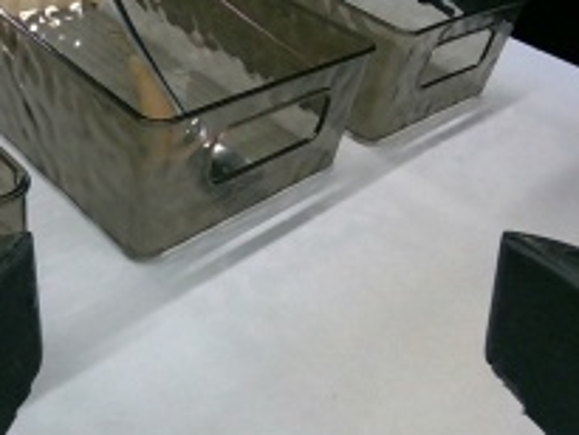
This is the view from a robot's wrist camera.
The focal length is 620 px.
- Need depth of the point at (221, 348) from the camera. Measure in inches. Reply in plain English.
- From the lens, the point at (221, 348) is about 9.9 inches away.
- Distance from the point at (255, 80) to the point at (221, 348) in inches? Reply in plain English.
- The distance separating the point at (221, 348) and the point at (255, 80) is roughly 7.8 inches.
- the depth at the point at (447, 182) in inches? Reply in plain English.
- The point at (447, 182) lies at roughly 15.2 inches from the camera.
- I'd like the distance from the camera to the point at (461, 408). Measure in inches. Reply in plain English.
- The distance between the camera and the point at (461, 408) comes out to 10.1 inches.
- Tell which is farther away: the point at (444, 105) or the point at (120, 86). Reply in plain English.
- Depth comparison of the point at (444, 105) and the point at (120, 86): the farther is the point at (444, 105).
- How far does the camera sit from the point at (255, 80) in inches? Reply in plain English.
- Along the camera's viewing axis, the point at (255, 80) is 15.3 inches out.
